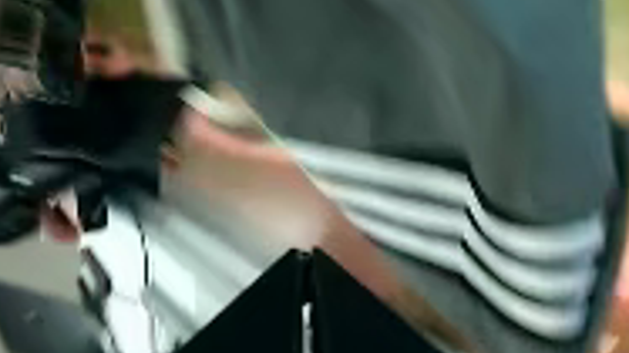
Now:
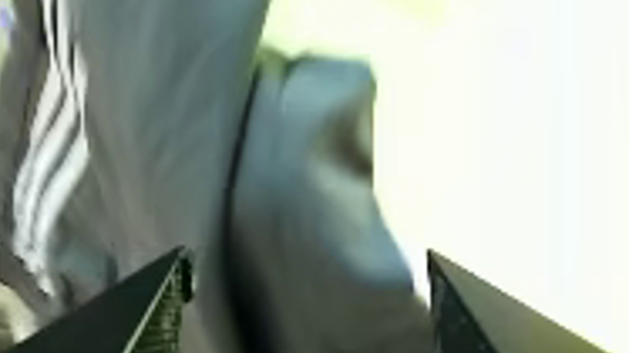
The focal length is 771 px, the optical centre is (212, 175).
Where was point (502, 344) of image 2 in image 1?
on the gripper
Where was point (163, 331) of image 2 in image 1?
on the gripper
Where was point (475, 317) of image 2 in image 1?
on the gripper
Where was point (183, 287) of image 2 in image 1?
on the gripper
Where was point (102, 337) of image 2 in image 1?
on the gripper
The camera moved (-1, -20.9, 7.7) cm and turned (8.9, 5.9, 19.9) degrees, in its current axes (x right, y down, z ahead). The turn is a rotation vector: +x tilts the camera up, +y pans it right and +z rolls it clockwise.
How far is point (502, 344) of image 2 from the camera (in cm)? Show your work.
In image 1: it moves with the camera, so can't triangulate
Depth ≈ 12.0 cm
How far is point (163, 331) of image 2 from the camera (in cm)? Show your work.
In image 1: it moves with the camera, so can't triangulate
Depth ≈ 14.2 cm
